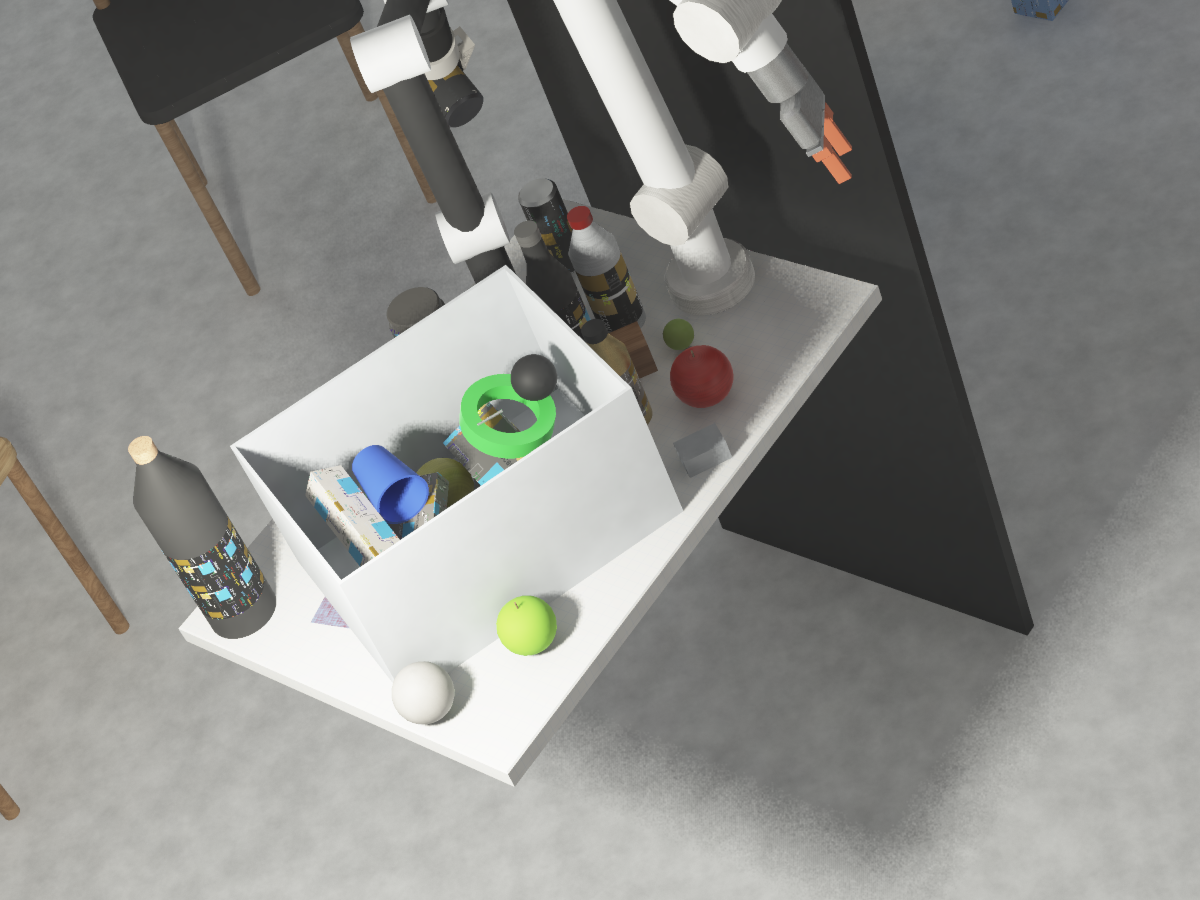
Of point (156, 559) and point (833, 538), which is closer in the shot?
point (833, 538)

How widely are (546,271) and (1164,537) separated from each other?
3.925ft

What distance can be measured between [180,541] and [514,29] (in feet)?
7.870

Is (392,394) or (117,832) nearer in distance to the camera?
(392,394)

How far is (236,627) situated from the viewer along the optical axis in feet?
10.739

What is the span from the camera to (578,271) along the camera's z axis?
11.061ft

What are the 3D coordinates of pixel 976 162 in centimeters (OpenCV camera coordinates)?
(65.6, -50.1, 467.8)

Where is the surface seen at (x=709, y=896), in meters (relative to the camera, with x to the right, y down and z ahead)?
(0.156, 0.635, 3.818)

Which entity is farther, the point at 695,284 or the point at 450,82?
the point at 450,82

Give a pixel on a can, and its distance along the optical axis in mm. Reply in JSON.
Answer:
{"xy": [548, 217], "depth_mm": 3481}

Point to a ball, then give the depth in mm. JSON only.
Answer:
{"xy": [533, 377], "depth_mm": 3205}

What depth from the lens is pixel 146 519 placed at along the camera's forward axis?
3.140 meters

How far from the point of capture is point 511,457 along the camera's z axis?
126.50 inches

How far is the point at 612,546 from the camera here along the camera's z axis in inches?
125.18

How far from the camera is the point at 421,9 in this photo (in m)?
3.336

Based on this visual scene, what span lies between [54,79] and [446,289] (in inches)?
51.65

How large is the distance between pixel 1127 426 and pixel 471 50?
1.218m

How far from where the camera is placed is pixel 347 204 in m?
5.123

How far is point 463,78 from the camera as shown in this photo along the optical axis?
3.720 meters
